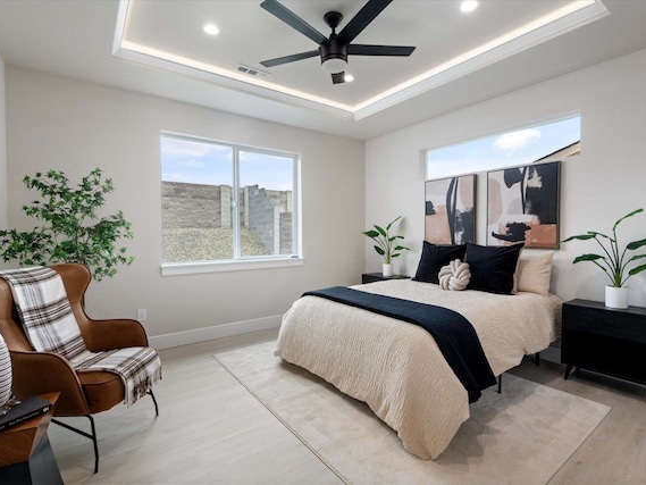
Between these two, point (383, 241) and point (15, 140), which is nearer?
point (15, 140)

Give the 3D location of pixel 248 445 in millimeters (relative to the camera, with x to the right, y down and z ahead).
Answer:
(-436, 1182, 1987)

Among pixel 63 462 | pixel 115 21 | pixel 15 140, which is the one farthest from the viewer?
pixel 15 140

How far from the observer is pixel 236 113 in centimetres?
401

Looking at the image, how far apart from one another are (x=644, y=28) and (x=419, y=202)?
2.49 m

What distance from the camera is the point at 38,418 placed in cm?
136

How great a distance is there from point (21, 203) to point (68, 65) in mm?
1240

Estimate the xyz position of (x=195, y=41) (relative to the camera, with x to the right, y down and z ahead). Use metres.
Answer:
(-1.03, -1.63, 2.77)

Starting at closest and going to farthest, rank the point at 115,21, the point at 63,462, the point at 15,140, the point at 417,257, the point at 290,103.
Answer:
the point at 63,462 < the point at 115,21 < the point at 15,140 < the point at 290,103 < the point at 417,257

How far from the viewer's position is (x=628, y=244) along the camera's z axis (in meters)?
2.64

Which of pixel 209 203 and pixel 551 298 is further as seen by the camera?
pixel 209 203

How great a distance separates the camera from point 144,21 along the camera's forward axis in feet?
8.21

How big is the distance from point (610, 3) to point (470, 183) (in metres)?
1.88

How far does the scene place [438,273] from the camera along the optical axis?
3516mm

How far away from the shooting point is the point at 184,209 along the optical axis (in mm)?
3828

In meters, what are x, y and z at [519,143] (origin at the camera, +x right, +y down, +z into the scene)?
(2.02, -1.01, 3.51)

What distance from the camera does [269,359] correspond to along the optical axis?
10.7 feet

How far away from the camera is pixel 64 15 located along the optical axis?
221 cm

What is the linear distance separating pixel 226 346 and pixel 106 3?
301 cm

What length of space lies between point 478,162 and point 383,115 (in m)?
1.23

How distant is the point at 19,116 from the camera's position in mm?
2896

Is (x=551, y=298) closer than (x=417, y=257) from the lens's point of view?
Yes

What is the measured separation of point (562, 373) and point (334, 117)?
3.49 meters
